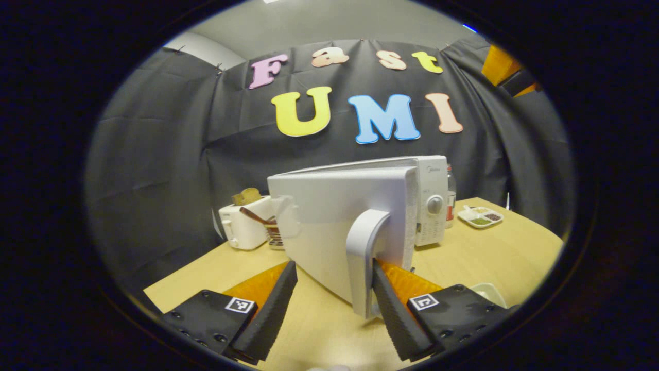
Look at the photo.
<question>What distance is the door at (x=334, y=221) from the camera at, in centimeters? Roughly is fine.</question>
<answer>18 cm</answer>
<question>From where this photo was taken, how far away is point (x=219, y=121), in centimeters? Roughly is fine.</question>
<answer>79 cm</answer>
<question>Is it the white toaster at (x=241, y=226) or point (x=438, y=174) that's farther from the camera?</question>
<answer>The white toaster at (x=241, y=226)</answer>
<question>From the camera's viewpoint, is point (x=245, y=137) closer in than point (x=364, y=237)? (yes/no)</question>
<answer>No</answer>
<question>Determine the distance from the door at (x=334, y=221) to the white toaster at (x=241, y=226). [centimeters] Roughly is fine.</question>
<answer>43 cm</answer>
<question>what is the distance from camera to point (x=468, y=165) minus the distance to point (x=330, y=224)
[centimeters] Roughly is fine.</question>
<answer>51 cm</answer>
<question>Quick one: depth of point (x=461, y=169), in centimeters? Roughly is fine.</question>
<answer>71 cm</answer>
